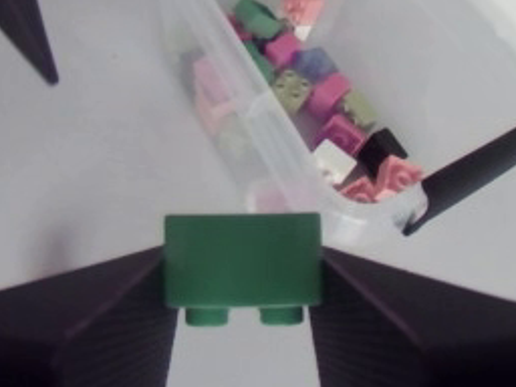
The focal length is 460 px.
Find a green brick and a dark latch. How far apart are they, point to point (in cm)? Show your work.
Green brick: at (242, 263), depth ≈ 9.7 cm
Dark latch: at (480, 172), depth ≈ 18.3 cm
Gap in the image plane ≈ 10.3 cm
Depth gap = 18.3 − 9.7 = 8.6 cm
Distance = √(gap in the image plane² + depth gap²) = √(10.3² + 8.6²) = 13.4 cm
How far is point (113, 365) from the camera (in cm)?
6.1
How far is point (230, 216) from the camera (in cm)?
10.0
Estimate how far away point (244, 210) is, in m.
0.36
